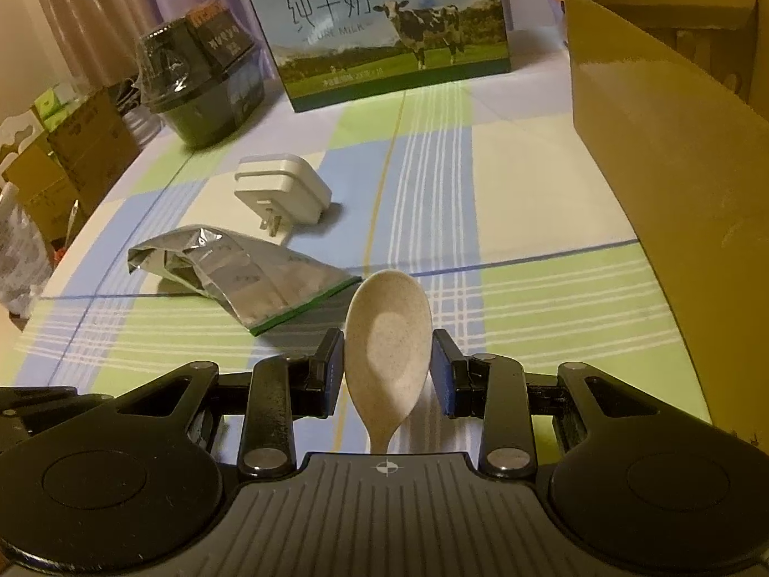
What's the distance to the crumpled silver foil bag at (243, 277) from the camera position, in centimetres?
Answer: The depth is 22.7 centimetres.
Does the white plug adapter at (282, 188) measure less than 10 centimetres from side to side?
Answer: yes
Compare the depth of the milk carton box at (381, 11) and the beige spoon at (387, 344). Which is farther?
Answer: The milk carton box sits farther back.
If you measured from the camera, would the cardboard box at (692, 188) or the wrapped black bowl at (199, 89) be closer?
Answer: Pretty sure it's the cardboard box.
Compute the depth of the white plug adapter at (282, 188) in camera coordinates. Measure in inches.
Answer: 11.1 inches from the camera.
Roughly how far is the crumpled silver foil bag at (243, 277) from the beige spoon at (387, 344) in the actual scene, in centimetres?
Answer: That's roughly 12.1 centimetres.
